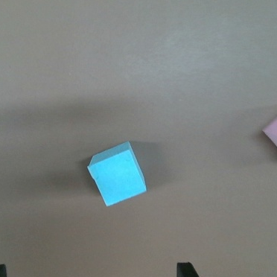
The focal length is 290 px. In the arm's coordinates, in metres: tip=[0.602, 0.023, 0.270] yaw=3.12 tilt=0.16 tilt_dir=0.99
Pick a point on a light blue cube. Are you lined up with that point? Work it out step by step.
Light blue cube: at (117, 174)
Going straight down, the gripper lands at: (116, 166)
Error right in the image ~ 0.001 m
Error up in the image ~ -0.011 m
Image right, in the arm's axes = (cos(yaw), sin(yaw)) = (cos(3.12), sin(3.12)) = (-1.000, 0.022)
Image up, in the arm's axes = (-sin(yaw), cos(yaw)) = (-0.022, -1.000)
Move = error right * image right + error up * image up = 0.001 * (-1.000, 0.022) + (-0.011) * (-0.022, -1.000) = (-0.001, 0.011) m
Target = tip + move = (0.602, 0.023) + (-0.001, 0.011) = (0.601, 0.034) m
Length of the move = sqrt((-0.001)**2 + 0.011**2) = 0.011 m
Lined up (within 0.02 m)? 0.011 < 0.02, so yes
